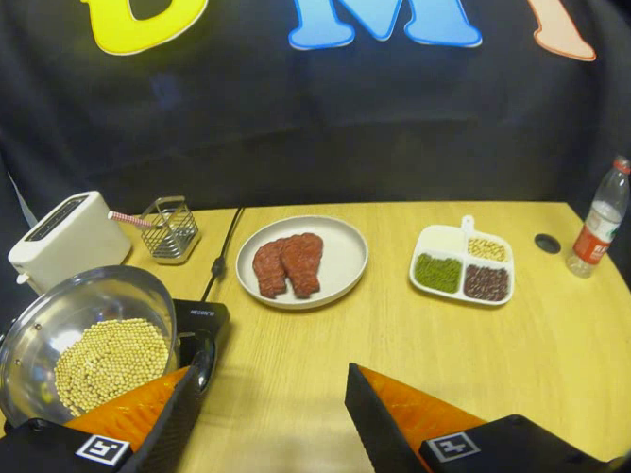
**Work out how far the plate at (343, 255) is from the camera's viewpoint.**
around 0.473 m

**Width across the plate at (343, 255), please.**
around 0.204 m

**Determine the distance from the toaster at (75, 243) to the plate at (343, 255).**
around 0.469 m

